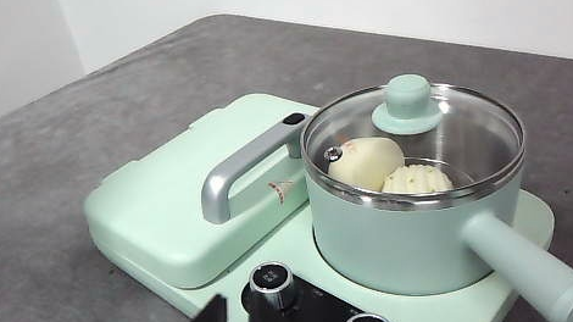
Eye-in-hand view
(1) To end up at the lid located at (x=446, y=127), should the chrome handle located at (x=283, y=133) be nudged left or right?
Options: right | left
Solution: right
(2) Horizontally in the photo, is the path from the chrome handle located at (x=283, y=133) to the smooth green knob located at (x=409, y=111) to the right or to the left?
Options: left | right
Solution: right
